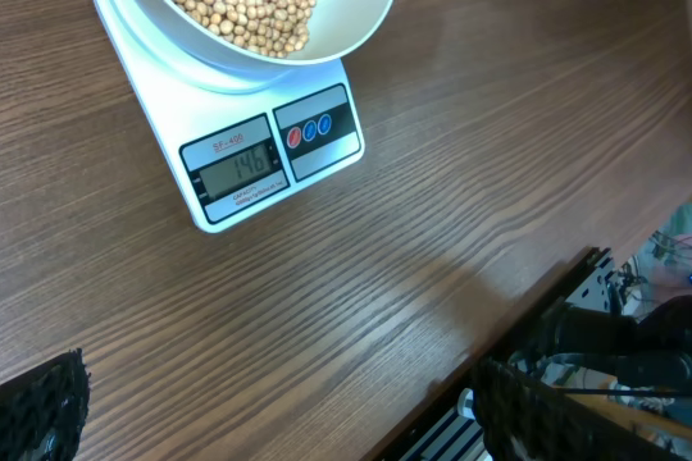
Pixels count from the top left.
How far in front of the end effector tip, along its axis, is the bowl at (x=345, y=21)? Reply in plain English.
Close to 21 cm.

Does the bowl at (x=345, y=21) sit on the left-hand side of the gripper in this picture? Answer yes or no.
no

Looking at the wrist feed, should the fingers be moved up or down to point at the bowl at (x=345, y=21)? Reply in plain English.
Up from the camera's view.

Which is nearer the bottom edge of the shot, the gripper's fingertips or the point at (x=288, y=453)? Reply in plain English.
The point at (x=288, y=453) is nearer the bottom of the shot than the gripper's fingertips.

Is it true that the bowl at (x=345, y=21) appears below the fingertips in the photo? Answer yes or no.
No.

